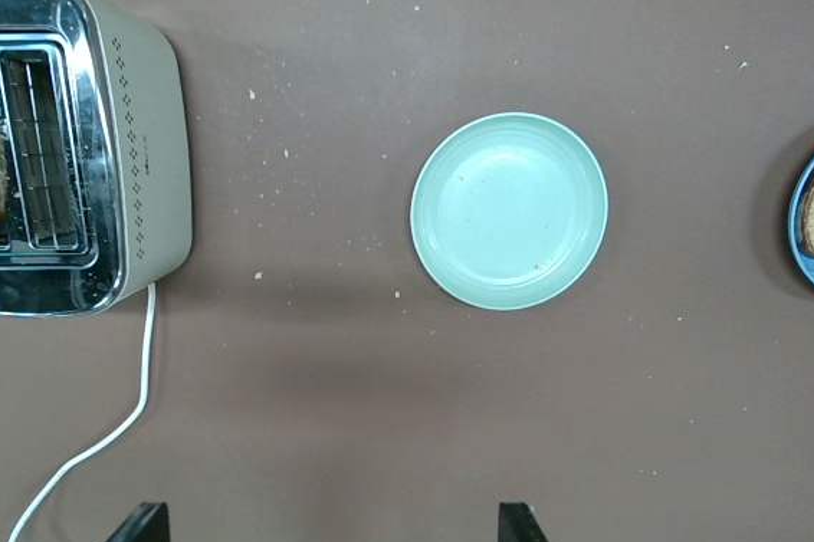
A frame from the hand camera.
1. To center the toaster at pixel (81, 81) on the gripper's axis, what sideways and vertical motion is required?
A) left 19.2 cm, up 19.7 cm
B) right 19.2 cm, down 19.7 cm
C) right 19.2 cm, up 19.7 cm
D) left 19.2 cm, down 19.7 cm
A)
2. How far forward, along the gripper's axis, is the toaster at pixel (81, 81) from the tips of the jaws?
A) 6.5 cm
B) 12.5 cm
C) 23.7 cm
C)
